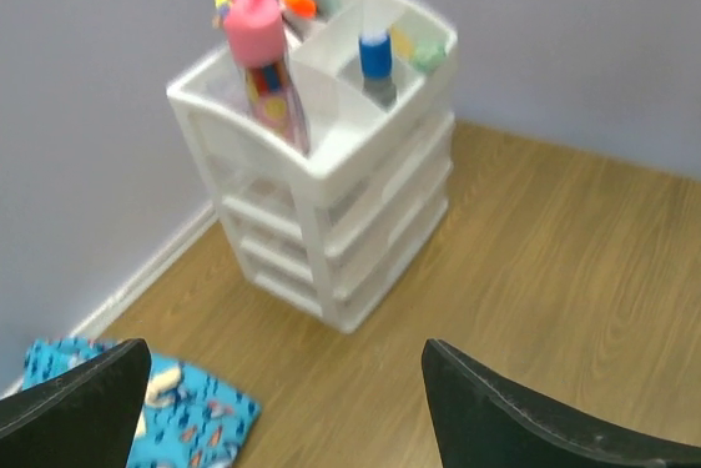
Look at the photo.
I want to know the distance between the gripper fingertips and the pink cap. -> Approximately 27.8 centimetres
